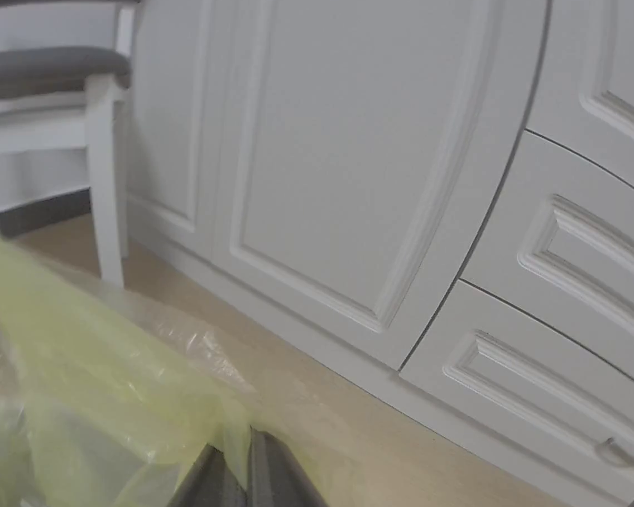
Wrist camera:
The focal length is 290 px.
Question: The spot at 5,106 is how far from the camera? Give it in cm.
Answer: 14.7 centimetres.

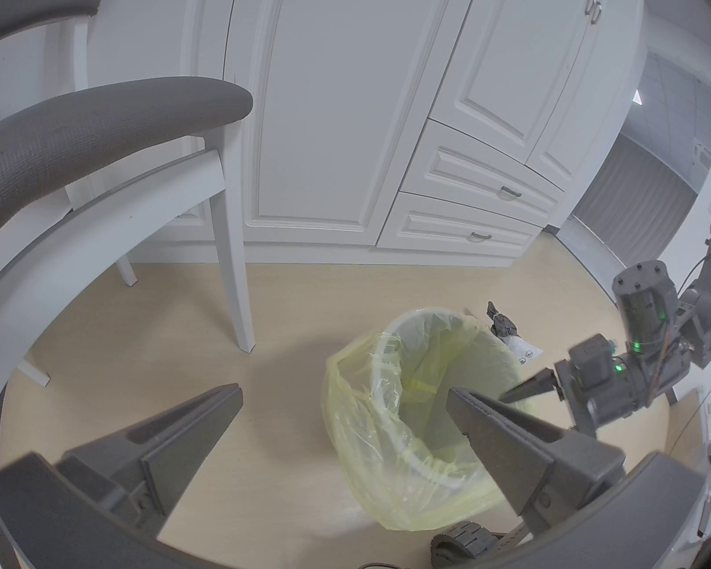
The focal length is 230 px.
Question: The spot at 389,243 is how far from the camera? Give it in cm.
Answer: 66.2 centimetres.

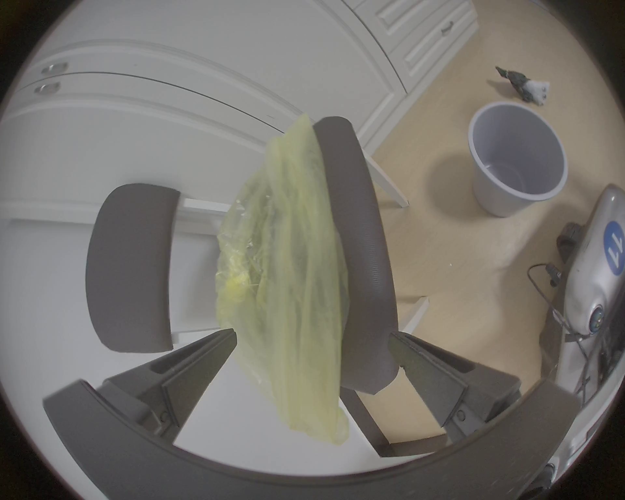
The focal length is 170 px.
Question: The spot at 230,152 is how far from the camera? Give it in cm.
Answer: 37.2 centimetres.

